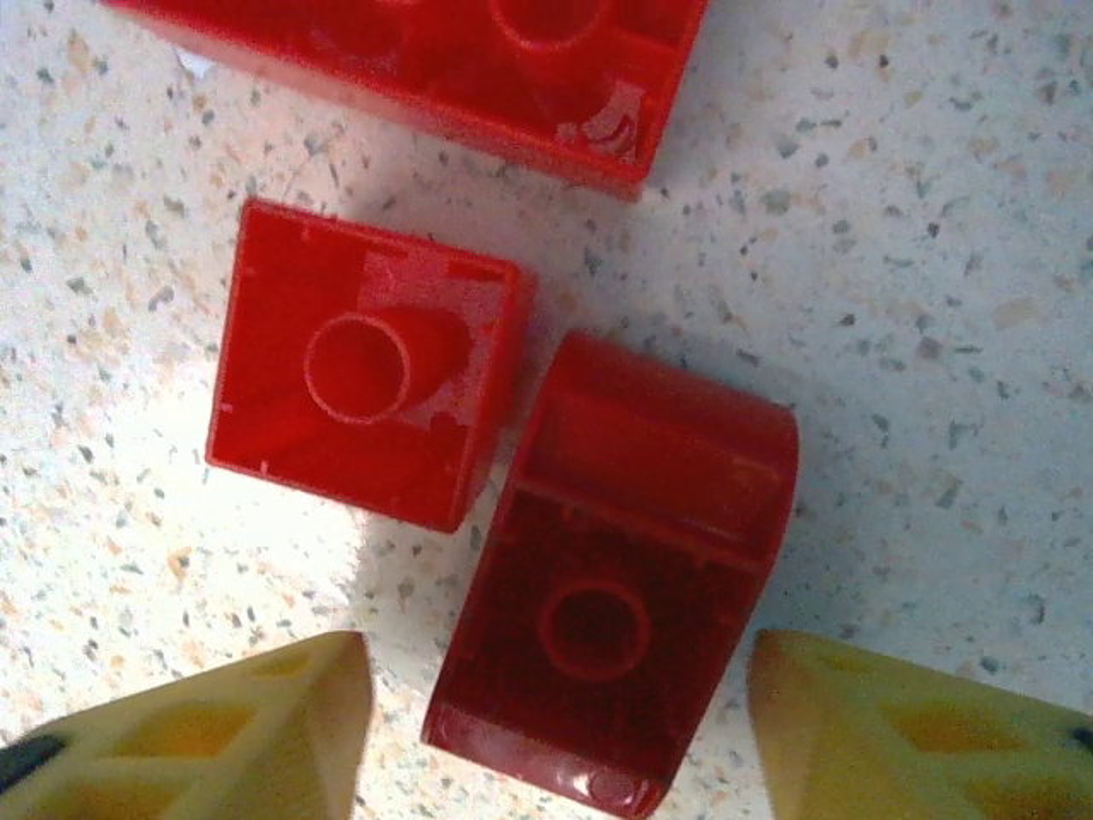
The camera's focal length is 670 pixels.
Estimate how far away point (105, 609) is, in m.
0.11
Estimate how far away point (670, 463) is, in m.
0.08
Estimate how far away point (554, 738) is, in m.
0.08
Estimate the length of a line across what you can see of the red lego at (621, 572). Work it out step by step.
Physical span ≈ 5.7 cm
Edge pixels: (542, 786), (694, 376)
Apparent span = √((694 - 542)² + (786 - 376)²) = 437 px
